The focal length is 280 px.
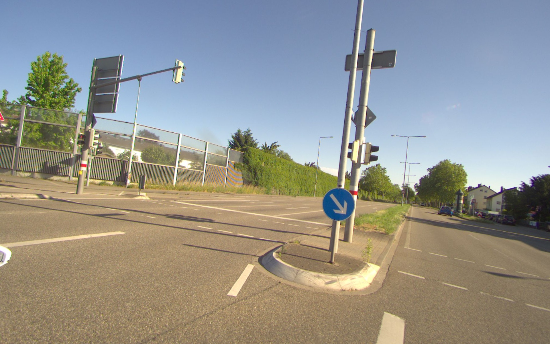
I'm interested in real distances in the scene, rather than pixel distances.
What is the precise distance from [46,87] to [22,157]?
20.2 feet

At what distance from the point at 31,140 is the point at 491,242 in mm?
33584

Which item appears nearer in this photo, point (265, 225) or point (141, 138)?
point (265, 225)

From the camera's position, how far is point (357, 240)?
29.8ft

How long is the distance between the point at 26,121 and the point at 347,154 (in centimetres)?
2632

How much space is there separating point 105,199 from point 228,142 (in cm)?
4138

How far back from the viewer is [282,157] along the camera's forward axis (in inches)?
1897

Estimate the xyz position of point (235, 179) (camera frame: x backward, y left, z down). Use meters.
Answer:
(-35.68, 5.14, -0.06)

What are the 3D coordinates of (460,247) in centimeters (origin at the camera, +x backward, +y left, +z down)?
(-1103, -717, 255)

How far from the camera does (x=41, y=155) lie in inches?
868

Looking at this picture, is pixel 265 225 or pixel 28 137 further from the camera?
pixel 28 137

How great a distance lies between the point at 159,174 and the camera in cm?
2567

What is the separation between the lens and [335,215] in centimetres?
516

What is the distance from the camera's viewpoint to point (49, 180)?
72.6 ft

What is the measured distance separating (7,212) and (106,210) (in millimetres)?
2663

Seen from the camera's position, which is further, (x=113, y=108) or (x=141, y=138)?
(x=141, y=138)

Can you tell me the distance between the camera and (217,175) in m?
32.4

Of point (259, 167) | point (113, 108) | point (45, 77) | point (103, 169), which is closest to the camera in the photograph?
point (113, 108)

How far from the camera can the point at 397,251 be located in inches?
324

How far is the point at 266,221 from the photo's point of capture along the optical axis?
451 inches

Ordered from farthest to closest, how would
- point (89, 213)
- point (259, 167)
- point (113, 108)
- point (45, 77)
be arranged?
1. point (259, 167)
2. point (45, 77)
3. point (113, 108)
4. point (89, 213)

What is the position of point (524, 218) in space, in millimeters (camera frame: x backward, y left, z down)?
(-52431, -45943, 6831)

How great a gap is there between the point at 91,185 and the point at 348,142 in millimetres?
22786
